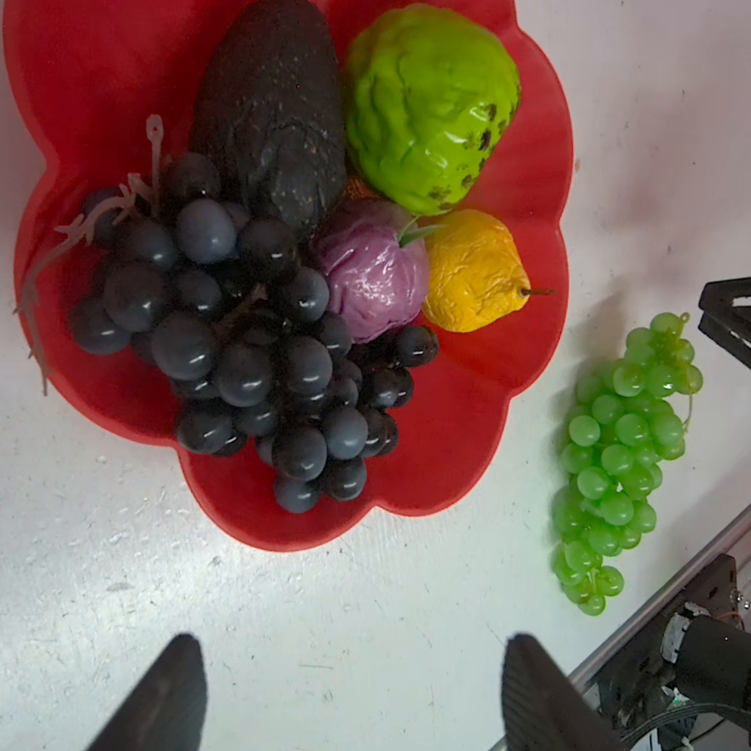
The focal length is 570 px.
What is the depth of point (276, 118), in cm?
19.3
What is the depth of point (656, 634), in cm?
44.8
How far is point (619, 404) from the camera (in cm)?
36.1
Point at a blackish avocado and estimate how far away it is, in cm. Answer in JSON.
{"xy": [270, 136], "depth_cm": 19.2}
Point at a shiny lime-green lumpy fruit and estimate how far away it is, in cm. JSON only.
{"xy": [435, 90], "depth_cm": 21.5}
